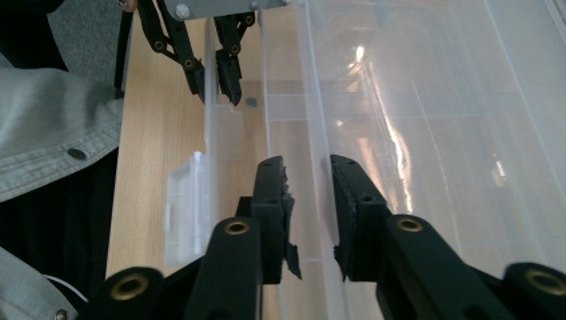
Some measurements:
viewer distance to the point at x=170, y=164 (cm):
27
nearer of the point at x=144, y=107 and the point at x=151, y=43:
point at x=151, y=43
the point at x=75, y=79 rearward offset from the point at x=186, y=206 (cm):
14
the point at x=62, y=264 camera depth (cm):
24
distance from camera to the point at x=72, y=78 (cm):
33
